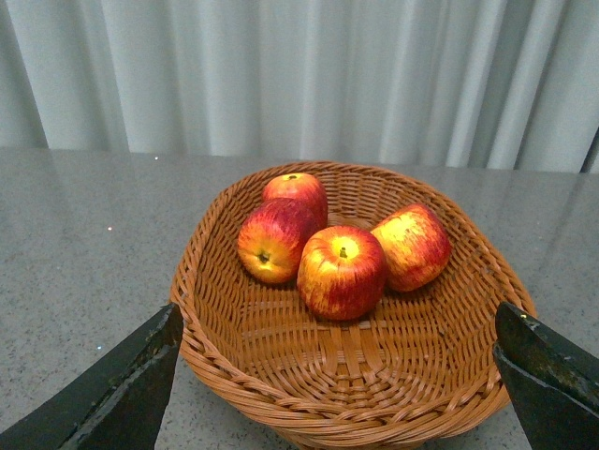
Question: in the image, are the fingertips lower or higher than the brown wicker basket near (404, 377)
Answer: In the image, the fingertips appear higher than the brown wicker basket near (404, 377).

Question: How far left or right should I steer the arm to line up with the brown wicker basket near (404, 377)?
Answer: Roughly 6.2 cm right.

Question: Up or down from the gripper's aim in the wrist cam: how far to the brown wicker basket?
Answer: The brown wicker basket is 14.1 cm down.

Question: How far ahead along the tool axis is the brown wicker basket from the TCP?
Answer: Something like 9.0 cm.

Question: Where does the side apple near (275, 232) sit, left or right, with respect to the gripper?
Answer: My answer: left.

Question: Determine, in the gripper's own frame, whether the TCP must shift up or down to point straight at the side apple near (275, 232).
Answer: It's down in the gripper's frame.

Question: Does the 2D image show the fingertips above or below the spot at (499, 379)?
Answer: In the 2D image, the fingertips are above the spot at (499, 379).

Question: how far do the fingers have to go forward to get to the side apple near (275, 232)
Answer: It's 18.2 cm.

